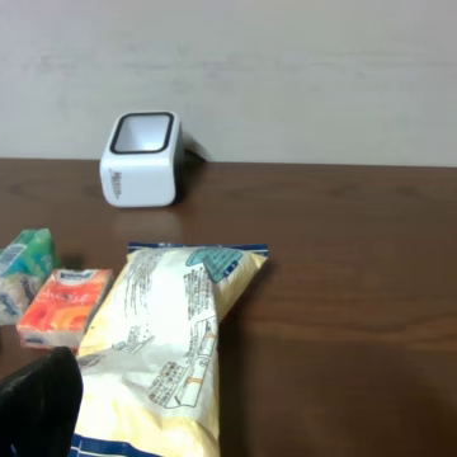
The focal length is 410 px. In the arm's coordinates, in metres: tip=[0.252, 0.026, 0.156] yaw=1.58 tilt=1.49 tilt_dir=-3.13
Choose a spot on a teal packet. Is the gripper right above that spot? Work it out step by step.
Teal packet: at (14, 274)
Spot straight below the gripper: below the image
Gap right in the image ≈ -0.214 m
Gap up in the image ≈ 0.197 m
Image right, in the arm's axes = (cos(yaw), sin(yaw)) = (cos(1.58), sin(1.58)) = (-0.009, 1.000)
Image up, in the arm's axes = (-sin(yaw), cos(yaw)) = (-1.000, -0.009)
Move = gap right * image right + gap up * image up = -0.214 * (-0.009, 1.000) + 0.197 * (-1.000, -0.009) = (-0.195, -0.216) m
New position = tip + move = (0.252, 0.026) + (-0.195, -0.216) = (0.057, -0.190) m
Distance to move = sqrt((-0.195)^2 + (-0.216)^2) = 0.291 m
Lined up (within 0.02 m)? 0.291 >= 0.02, so no
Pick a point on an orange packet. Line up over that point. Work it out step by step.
Orange packet: at (51, 324)
Spot straight below the gripper: below the image
Gap right in the image ≈ -0.173 m
Gap up in the image ≈ 0.162 m
Image right, in the arm's axes = (cos(yaw), sin(yaw)) = (cos(1.58), sin(1.58)) = (-0.009, 1.000)
Image up, in the arm's axes = (-sin(yaw), cos(yaw)) = (-1.000, -0.009)
Move = gap right * image right + gap up * image up = -0.173 * (-0.009, 1.000) + 0.162 * (-1.000, -0.009) = (-0.160, -0.174) m
New position = tip + move = (0.252, 0.026) + (-0.160, -0.174) = (0.092, -0.148) m
Distance to move = sqrt((-0.160)^2 + (-0.174)^2) = 0.236 m
Lined up before moving (within 0.02 m)? 0.236 >= 0.02, so no
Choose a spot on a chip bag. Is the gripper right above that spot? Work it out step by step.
Chip bag: at (147, 351)
Spot straight below the gripper: below the image
Gap right in the image ≈ -0.088 m
Gap up in the image ≈ 0.124 m
Image right, in the arm's axes = (cos(yaw), sin(yaw)) = (cos(1.58), sin(1.58)) = (-0.009, 1.000)
Image up, in the arm's axes = (-sin(yaw), cos(yaw)) = (-1.000, -0.009)
Move = gap right * image right + gap up * image up = -0.088 * (-0.009, 1.000) + 0.124 * (-1.000, -0.009) = (-0.123, -0.089) m
New position = tip + move = (0.252, 0.026) + (-0.123, -0.089) = (0.129, -0.063) m
Distance to move = sqrt((-0.123)^2 + (-0.089)^2) = 0.152 m
Lined up (within 0.02 m)? 0.152 >= 0.02, so no
